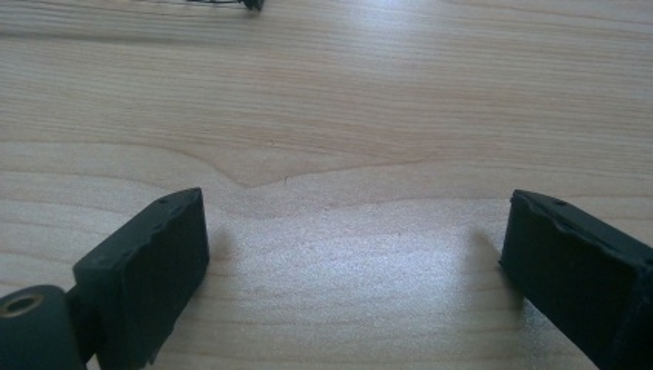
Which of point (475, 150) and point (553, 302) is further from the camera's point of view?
point (475, 150)

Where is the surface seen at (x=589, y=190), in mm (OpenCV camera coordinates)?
(98, 2, 123)

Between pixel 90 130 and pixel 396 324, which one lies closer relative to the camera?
pixel 396 324

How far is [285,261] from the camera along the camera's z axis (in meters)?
0.11

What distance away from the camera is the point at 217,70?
0.479ft

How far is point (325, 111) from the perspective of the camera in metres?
0.14

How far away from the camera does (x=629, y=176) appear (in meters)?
0.12

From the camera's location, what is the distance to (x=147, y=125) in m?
0.13

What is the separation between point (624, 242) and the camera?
64 mm

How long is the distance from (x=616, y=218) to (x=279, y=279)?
0.396ft

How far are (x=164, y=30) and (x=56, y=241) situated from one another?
10.4 cm

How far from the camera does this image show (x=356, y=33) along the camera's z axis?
157mm

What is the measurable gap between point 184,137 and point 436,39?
122 mm

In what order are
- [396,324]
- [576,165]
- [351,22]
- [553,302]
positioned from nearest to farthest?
[553,302] < [396,324] < [576,165] < [351,22]

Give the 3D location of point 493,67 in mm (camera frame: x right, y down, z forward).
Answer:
(76, -53, 149)

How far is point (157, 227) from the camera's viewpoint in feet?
0.23

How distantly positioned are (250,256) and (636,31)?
20.7 centimetres

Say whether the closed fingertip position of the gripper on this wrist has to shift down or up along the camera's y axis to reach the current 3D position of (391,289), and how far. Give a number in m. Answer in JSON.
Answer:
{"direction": "down", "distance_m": 0.025}

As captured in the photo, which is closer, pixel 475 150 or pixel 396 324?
pixel 396 324

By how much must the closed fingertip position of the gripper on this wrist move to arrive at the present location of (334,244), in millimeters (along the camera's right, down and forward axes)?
(-6, 11, 0)

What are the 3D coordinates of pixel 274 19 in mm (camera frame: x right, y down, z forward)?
(-24, -81, 161)

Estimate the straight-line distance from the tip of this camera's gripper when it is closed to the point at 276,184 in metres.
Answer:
0.03

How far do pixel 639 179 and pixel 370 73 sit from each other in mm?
111

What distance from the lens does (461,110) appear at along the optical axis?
0.453 feet

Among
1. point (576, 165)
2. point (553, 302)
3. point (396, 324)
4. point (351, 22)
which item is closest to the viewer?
point (553, 302)

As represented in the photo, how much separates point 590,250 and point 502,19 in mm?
141

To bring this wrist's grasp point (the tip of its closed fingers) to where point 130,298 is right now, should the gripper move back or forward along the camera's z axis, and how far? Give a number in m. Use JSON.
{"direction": "back", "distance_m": 0.053}
